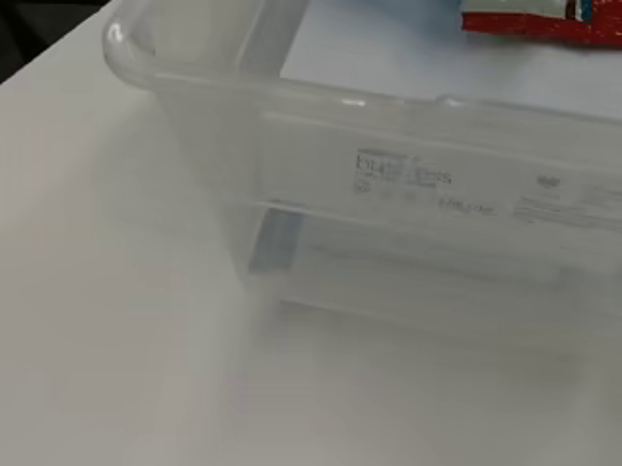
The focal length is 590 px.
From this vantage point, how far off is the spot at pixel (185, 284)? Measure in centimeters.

38.4 cm

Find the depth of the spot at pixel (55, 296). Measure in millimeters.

380 mm

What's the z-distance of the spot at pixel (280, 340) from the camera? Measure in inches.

14.1 in

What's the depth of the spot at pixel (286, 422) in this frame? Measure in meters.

0.330 m

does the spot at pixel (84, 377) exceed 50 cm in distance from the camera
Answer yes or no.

no

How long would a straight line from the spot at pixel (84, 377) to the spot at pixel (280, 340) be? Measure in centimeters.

11.6 cm

